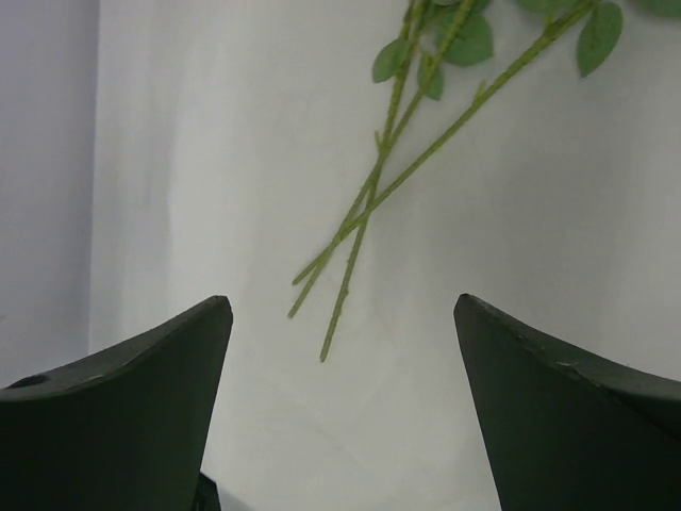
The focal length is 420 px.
**Question:** Is the surface at (234, 143) nearer to the point the photo was taken from than the surface at (577, 82)?
**Answer:** nope

**Question:** How far off is the surface at (222, 39) from whoever took this picture? Use cm. Digits only.
**Answer:** 44.2

**Question:** which one is more distant the surface at (544, 475) or the surface at (201, 257)
**Answer:** surface at (201, 257)

